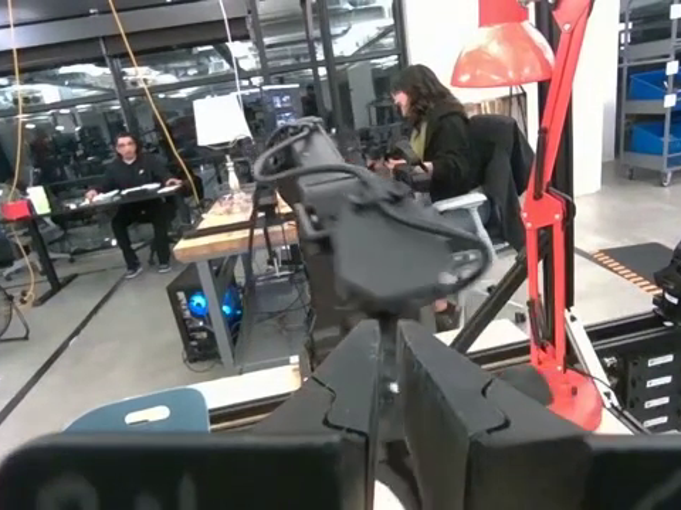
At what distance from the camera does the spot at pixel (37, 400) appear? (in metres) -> about 2.568 metres
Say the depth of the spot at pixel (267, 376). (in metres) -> about 0.856 metres
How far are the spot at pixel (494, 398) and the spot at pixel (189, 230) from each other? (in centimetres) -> about 224.8 centimetres
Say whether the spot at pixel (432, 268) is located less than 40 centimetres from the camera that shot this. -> yes
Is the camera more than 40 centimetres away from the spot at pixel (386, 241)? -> no
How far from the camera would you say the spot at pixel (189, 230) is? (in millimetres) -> about 2186 millimetres
